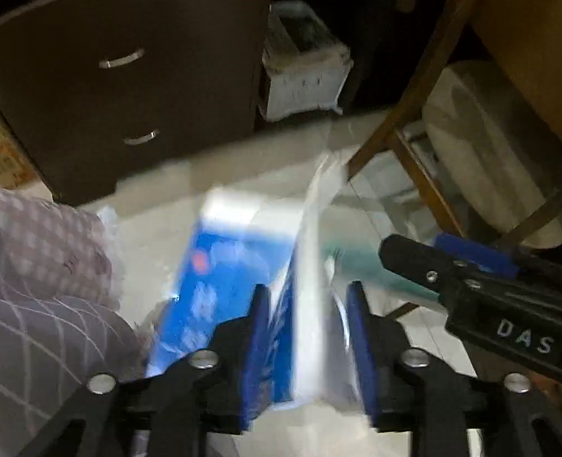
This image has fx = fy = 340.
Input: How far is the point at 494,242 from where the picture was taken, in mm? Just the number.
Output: 482
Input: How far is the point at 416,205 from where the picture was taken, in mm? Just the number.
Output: 943
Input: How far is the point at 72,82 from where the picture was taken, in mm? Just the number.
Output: 493
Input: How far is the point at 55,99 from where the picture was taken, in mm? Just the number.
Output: 507
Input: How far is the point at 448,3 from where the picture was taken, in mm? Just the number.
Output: 331
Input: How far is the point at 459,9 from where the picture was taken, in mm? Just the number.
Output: 324
